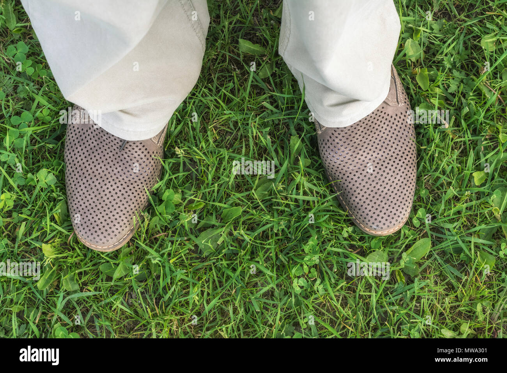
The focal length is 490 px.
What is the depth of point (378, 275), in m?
0.56
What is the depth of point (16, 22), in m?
0.61
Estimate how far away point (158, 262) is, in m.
0.57
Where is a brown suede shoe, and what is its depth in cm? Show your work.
Location: (374, 164)
Opposite edges: (370, 234), (393, 66)
Apparent size = √((393 - 370)² + (234 - 66)²) = 170 px
Actual size ≈ 18.5 cm
Distance = focal length × actual size / apparent size = 490 × 18.5 / 170 = 53.3 cm
